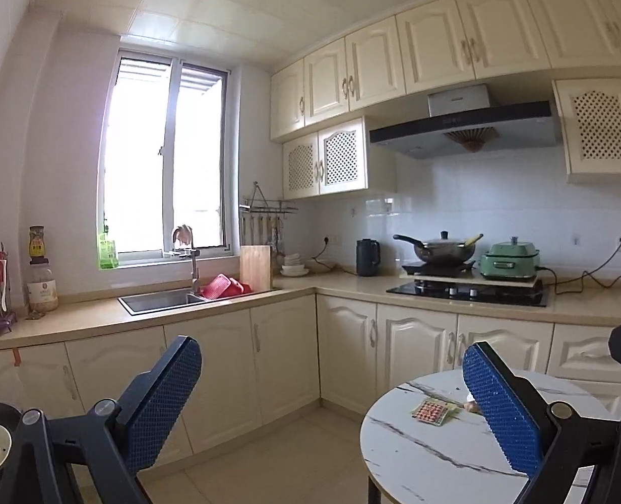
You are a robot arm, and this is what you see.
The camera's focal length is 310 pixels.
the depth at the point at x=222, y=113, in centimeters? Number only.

227.4

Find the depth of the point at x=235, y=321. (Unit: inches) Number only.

60.0

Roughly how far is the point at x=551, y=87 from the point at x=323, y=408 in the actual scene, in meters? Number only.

2.208

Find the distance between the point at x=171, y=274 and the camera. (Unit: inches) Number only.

72.6

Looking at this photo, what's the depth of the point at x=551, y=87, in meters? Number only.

1.095

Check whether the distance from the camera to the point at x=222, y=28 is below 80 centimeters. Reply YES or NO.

NO

